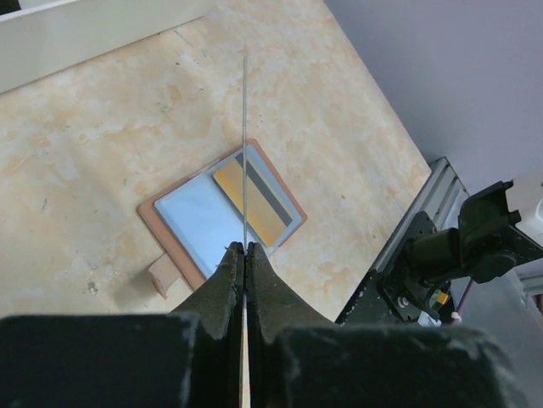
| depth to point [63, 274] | 22.8 cm. |
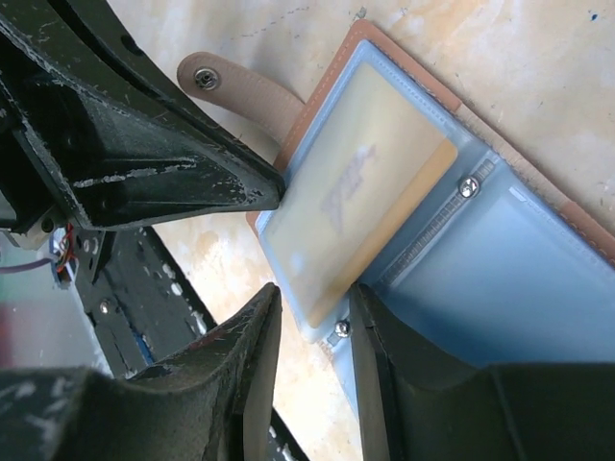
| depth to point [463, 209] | 12.2 cm. |
